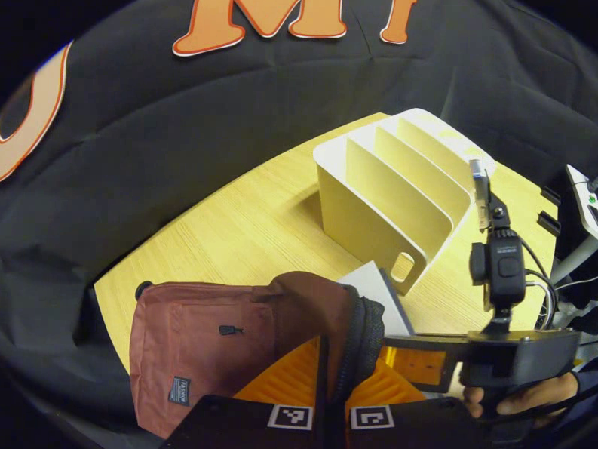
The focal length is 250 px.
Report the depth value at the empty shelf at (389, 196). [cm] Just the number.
37.8
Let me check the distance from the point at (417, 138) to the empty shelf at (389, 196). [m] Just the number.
0.192
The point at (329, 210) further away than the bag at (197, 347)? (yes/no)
yes
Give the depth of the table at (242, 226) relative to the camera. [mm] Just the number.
491
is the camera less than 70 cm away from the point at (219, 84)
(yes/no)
yes
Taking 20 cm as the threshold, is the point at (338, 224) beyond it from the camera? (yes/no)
yes
